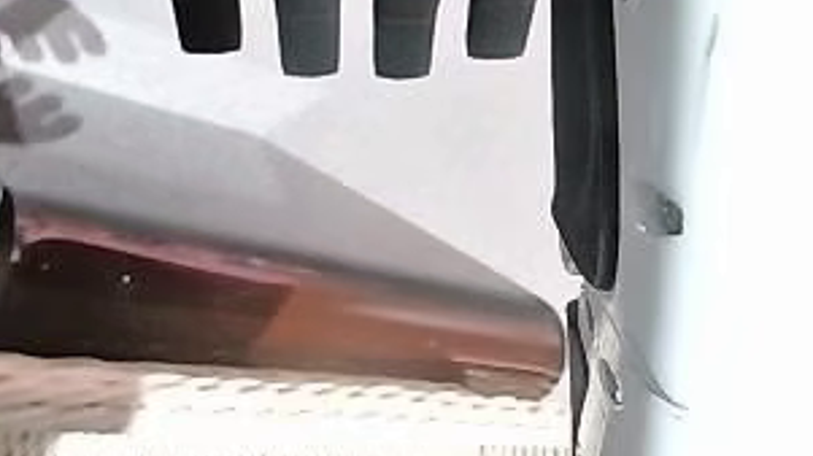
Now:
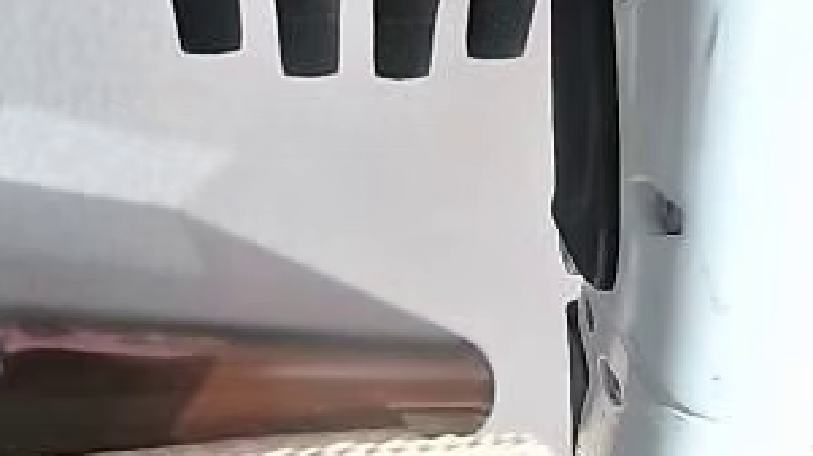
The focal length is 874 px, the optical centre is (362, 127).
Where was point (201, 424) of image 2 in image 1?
[253, 350]
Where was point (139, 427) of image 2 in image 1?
[186, 343]
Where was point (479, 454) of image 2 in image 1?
[539, 422]
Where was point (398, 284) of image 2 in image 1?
[485, 244]
